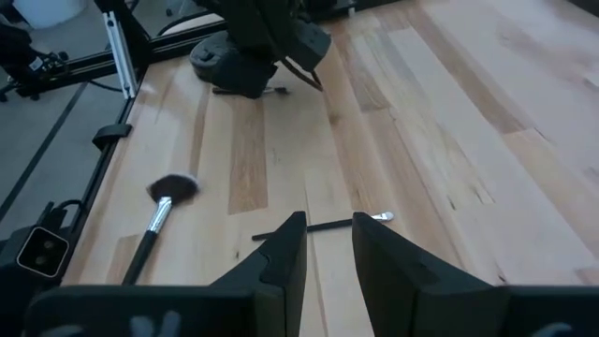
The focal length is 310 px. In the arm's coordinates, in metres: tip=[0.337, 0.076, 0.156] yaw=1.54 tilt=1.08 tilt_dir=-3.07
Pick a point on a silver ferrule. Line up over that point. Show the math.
Silver ferrule: at (165, 202)
Going straight down, the gripper lands at: (353, 333)
Offset right in the picture ≈ -0.203 m
Offset up in the picture ≈ 0.145 m
Picture right, in the arm's axes = (cos(yaw), sin(yaw)) = (cos(1.54), sin(1.54)) = (0.031, 1.000)
Picture up, in the arm's axes = (-sin(yaw), cos(yaw)) = (-1.000, 0.031)
Move = offset right × picture right + offset up × picture up = -0.203 × (0.031, 1.000) + 0.145 × (-1.000, 0.031) = (-0.151, -0.199) m
Target = tip + move = (0.337, 0.076) + (-0.151, -0.199) = (0.186, -0.123) m
Distance to move = √((-0.151)² + (-0.199)²) = 0.250 m
Lined up already (within 0.02 m)? 0.250 ≥ 0.02, so no
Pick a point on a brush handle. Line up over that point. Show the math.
Brush handle: at (146, 244)
Going straight down, the gripper lands at: (353, 333)
Offset right in the picture ≈ -0.209 m
Offset up in the picture ≈ 0.092 m
Picture right, in the arm's axes = (cos(yaw), sin(yaw)) = (cos(1.54), sin(1.54)) = (0.031, 1.000)
Picture up, in the arm's axes = (-sin(yaw), cos(yaw)) = (-1.000, 0.031)
Move = offset right × picture right + offset up × picture up = -0.209 × (0.031, 1.000) + 0.092 × (-1.000, 0.031) = (-0.098, -0.206) m
Target = tip + move = (0.337, 0.076) + (-0.098, -0.206) = (0.239, -0.130) m
Distance to move = √((-0.098)² + (-0.206)²) = 0.228 m
Lined up already (within 0.02 m)? 0.228 ≥ 0.02, so no
